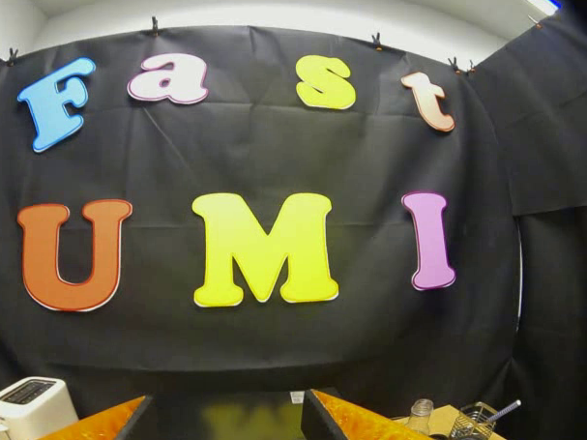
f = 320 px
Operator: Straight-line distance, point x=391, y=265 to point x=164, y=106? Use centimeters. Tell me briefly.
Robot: Going straight from point x=391, y=265 to point x=164, y=106 covers 73.1 cm.
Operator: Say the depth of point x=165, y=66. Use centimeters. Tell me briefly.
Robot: Looking through the camera, point x=165, y=66 is about 75.1 cm away.
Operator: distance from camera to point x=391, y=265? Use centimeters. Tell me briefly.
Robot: Relative to the camera, point x=391, y=265 sits at a depth of 73.7 cm.
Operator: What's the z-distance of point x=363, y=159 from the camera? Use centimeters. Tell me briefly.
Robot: From where the picture was taken, point x=363, y=159 is about 81.1 cm away.
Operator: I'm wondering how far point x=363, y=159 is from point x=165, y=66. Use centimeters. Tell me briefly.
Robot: Going straight from point x=165, y=66 to point x=363, y=159 covers 63.2 cm.
